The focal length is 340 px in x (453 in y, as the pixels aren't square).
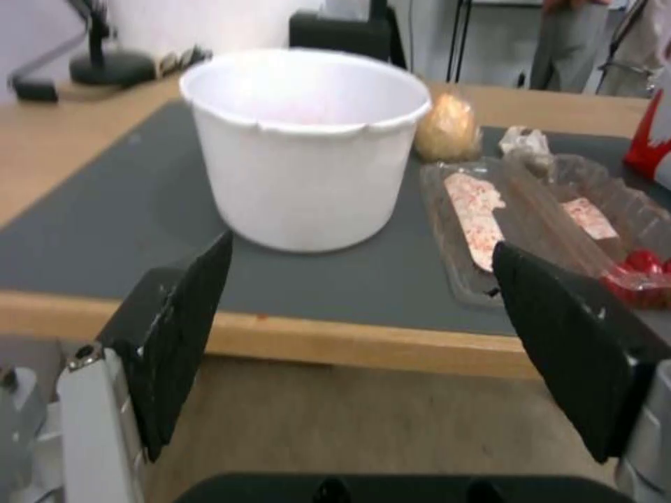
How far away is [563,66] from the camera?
6.019ft

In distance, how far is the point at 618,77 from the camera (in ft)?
6.544

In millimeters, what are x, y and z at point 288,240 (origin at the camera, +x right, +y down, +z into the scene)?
(-38, -7, 283)

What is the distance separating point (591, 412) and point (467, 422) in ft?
3.735

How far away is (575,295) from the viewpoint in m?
0.087

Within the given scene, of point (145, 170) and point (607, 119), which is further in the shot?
point (607, 119)

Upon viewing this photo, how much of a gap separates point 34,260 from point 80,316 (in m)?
0.067

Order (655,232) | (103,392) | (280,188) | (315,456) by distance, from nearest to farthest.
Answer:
(103,392) → (280,188) → (655,232) → (315,456)

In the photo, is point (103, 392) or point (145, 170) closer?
point (103, 392)

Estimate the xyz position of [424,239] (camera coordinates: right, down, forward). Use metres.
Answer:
(0.086, -0.008, 0.323)

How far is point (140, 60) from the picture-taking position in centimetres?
65.3

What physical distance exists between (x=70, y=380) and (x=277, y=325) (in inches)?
6.88

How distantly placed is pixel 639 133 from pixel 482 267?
0.361 meters

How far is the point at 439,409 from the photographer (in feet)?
3.668

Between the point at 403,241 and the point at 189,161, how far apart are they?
0.877 feet

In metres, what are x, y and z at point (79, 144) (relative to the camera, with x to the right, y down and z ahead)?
(-0.330, -0.103, 0.438)

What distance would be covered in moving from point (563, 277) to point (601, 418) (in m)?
0.028

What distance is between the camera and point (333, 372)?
1190mm

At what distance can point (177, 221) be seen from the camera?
12.60 inches

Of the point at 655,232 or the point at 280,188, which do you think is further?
the point at 655,232

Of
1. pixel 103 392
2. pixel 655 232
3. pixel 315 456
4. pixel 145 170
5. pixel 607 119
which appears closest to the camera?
pixel 103 392

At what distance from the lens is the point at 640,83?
71.67 inches

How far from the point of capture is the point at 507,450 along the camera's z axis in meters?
1.032
